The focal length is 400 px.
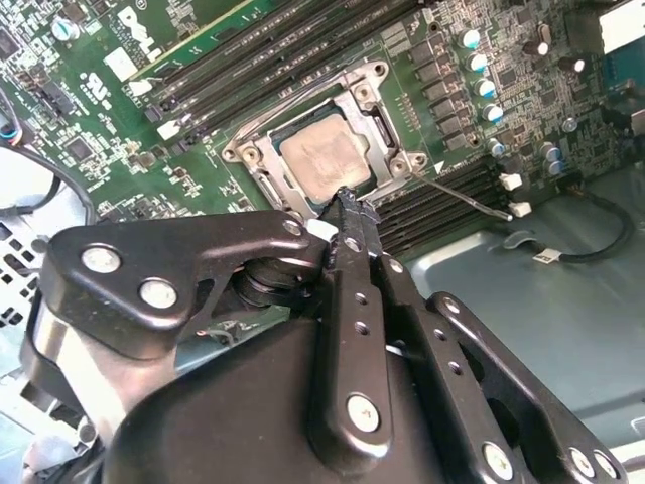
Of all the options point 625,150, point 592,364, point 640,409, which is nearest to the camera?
point 640,409

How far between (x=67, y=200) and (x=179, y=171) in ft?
0.28

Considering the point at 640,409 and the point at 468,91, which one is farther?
the point at 468,91

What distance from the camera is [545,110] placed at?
217mm

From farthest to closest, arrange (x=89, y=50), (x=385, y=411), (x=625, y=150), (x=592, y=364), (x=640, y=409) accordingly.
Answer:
1. (x=625, y=150)
2. (x=89, y=50)
3. (x=592, y=364)
4. (x=640, y=409)
5. (x=385, y=411)

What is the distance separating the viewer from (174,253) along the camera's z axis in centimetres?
7.9

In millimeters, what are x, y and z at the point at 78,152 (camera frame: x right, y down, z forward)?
(-139, -50, 228)

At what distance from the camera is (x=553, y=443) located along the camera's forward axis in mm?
80

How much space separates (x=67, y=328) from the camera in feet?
0.22

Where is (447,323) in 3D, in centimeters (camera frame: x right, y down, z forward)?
(3.1, 2.0, 9.8)

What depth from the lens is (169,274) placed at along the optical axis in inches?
2.90

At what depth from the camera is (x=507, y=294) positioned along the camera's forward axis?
0.21 meters

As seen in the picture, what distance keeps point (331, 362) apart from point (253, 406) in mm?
15

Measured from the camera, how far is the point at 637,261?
7.35 inches

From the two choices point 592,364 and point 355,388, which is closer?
point 355,388

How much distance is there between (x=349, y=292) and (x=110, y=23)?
0.19 m

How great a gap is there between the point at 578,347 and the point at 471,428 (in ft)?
0.45

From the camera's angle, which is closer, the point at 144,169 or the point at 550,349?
the point at 550,349

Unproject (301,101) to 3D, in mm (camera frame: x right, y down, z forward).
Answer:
(-10, -74, 213)

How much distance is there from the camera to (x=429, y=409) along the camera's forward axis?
76 mm

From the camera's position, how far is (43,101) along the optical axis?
21.3cm

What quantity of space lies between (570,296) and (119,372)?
20.2 centimetres
